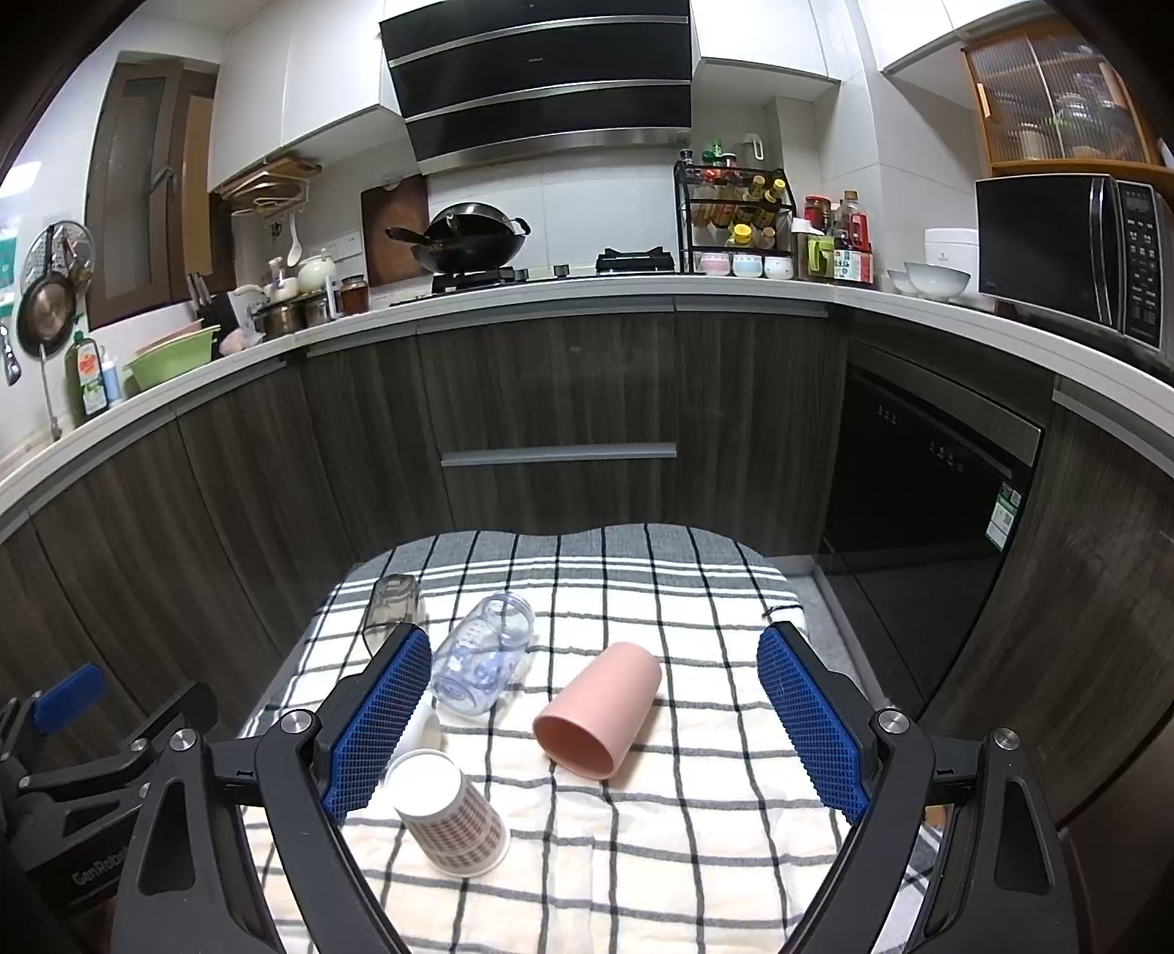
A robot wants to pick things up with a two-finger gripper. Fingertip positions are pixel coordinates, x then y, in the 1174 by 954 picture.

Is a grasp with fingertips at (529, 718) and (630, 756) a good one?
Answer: Yes

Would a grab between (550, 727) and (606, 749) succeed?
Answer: No

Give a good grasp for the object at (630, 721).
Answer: [[533, 714], [633, 749]]

